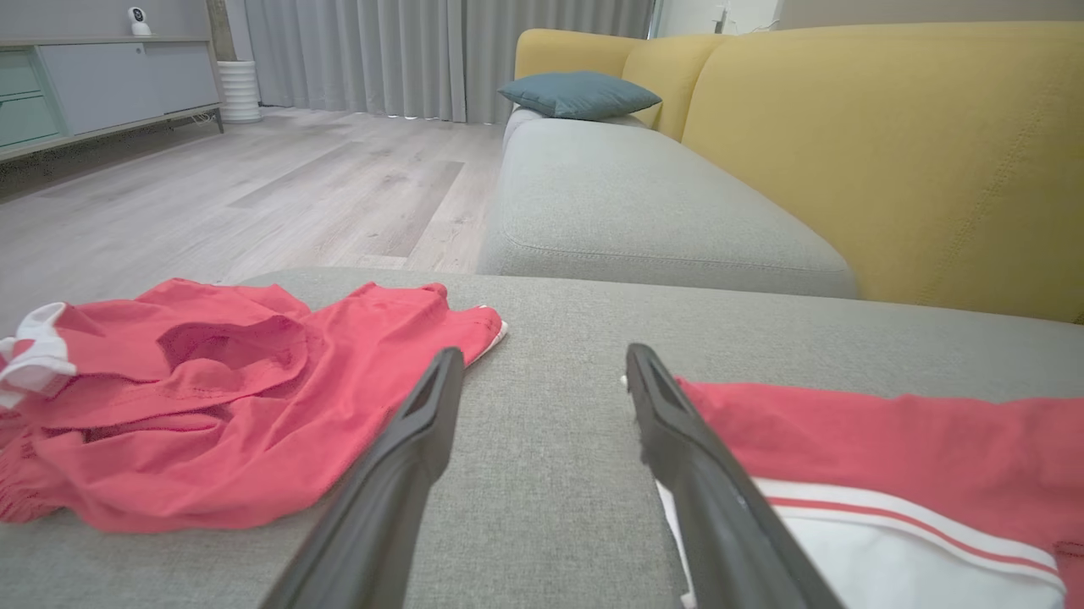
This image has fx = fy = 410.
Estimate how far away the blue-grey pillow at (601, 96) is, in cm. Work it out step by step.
Actual size ≈ 64.8 cm
Edges: (500, 89), (661, 101)
Size in the image = sqrt((661 - 500)^2 + (101 - 89)^2) = 161 px
Distance = focal length * actual size / size in the image = 410 * 64.8 / 161 = 165.0 cm
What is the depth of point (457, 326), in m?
0.282
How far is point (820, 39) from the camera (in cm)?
82.4
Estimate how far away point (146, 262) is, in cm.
106.9
